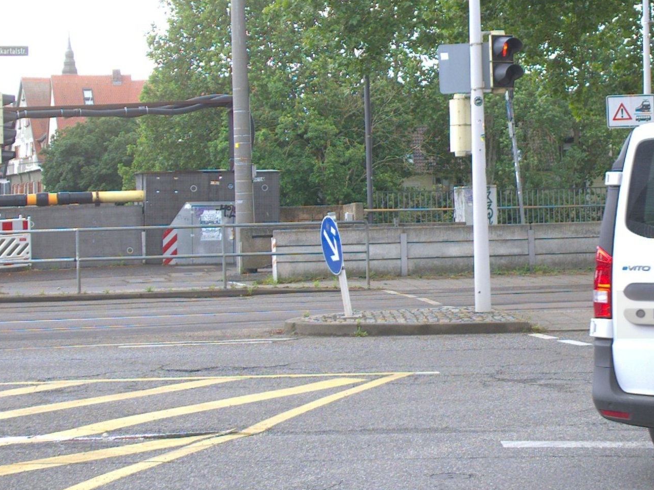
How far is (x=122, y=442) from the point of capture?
10649 mm

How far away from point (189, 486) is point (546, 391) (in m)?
4.31

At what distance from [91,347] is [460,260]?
1217cm

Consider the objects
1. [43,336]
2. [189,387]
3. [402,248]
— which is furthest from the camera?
[402,248]

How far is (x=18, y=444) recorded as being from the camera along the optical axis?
10.8 m

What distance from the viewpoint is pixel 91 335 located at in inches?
712

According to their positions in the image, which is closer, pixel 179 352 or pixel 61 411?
pixel 61 411

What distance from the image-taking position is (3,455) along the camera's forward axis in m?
10.1

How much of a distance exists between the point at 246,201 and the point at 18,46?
19.3 feet

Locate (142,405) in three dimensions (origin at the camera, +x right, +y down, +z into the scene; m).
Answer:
(-1.29, 1.11, 12.22)

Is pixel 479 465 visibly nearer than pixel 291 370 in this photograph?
Yes

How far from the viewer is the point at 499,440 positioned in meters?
10.7

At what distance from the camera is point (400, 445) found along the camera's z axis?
10549 mm

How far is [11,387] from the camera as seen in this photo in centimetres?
1345

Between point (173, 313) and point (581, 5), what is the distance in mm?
22097

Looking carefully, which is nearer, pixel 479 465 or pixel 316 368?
pixel 479 465

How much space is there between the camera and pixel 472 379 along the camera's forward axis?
13.4 meters

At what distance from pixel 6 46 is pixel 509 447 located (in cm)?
2258

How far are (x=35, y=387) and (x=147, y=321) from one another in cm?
612

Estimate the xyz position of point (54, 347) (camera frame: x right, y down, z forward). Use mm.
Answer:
(-2621, 982, 16905)

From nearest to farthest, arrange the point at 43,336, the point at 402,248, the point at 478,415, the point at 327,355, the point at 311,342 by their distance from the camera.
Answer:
the point at 478,415
the point at 327,355
the point at 311,342
the point at 43,336
the point at 402,248

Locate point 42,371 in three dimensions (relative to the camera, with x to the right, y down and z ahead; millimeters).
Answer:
(-2373, 1048, 14691)

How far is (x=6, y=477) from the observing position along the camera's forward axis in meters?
9.25
